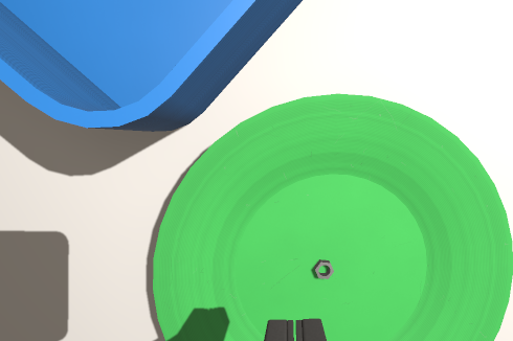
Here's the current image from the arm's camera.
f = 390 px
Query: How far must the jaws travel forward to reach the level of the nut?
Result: Still 8.1 centimetres.
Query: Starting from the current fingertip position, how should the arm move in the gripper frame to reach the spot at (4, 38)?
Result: 11.0 centimetres left, 7.9 centimetres up and 6.9 centimetres forward, gripper frame.
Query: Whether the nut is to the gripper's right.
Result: yes
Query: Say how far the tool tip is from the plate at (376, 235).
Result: 11.3 centimetres, roughly.
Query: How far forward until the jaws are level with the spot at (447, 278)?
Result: About 8.3 centimetres along the axis.
